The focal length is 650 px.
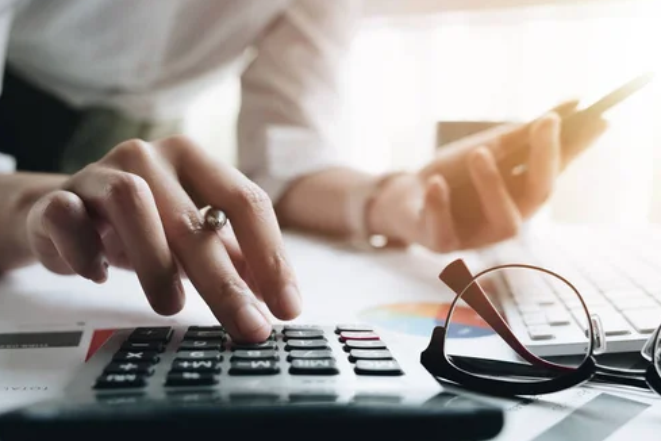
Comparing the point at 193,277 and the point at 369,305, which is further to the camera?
the point at 369,305

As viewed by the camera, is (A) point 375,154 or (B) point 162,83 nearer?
(B) point 162,83

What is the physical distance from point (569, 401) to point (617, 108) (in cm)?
27

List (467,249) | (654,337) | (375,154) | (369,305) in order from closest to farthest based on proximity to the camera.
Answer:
(654,337) < (369,305) < (467,249) < (375,154)

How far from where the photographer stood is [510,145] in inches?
19.4

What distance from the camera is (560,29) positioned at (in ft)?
2.55

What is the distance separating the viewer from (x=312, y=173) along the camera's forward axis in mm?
705

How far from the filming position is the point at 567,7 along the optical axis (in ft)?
2.40

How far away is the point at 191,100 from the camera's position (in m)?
0.87

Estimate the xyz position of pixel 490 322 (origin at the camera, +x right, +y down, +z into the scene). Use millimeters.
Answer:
(69, 44, 281)

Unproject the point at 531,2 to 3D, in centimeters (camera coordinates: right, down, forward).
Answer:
(23, -25, 73)

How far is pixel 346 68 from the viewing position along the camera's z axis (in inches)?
32.2

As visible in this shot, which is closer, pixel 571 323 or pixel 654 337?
pixel 654 337

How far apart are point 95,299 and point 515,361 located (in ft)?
0.80

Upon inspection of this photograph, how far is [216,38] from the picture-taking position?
2.40ft

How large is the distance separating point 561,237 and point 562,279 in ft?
1.07

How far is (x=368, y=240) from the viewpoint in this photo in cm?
61

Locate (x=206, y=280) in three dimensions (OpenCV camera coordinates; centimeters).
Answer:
(-5, 3, 28)

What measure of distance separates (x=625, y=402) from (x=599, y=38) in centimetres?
61

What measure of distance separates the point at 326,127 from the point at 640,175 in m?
0.37

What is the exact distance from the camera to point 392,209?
0.58m

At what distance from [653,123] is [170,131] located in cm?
61

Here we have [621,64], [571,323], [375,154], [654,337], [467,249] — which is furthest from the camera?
[375,154]
